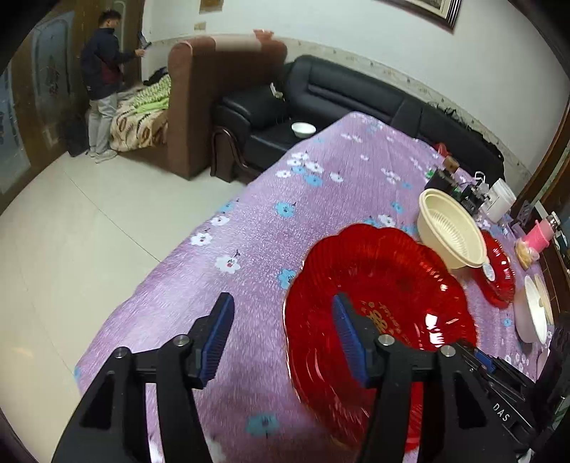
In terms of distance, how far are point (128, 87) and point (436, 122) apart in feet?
10.29

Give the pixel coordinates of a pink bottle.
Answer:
(541, 238)

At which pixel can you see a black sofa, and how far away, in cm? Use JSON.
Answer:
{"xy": [356, 95], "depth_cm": 118.1}

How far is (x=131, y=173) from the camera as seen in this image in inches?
52.14

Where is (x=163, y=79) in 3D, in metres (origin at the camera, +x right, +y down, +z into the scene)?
(-1.195, -1.588, 1.493)

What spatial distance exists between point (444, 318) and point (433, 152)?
612 millimetres

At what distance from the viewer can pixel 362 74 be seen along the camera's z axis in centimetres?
113.4

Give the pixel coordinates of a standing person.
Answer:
(103, 82)

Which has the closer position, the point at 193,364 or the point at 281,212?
the point at 193,364

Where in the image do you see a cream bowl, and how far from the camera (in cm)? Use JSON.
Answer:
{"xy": [449, 232], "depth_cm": 29.8}

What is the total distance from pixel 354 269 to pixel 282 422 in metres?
0.15

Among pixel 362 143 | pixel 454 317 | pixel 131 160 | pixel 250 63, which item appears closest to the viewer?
pixel 454 317

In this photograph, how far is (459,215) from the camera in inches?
11.36

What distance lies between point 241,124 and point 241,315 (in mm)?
1184

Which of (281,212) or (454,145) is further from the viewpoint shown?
(454,145)

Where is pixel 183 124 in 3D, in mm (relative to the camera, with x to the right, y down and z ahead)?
(-572, -656, 1027)

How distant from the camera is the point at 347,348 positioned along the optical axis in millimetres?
86

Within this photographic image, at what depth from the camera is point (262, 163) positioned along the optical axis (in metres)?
1.18

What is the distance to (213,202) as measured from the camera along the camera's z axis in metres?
1.29

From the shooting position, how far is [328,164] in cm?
32.6

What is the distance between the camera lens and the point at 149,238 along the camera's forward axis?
3.464ft

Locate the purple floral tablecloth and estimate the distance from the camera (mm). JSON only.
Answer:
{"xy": [270, 228], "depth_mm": 224}
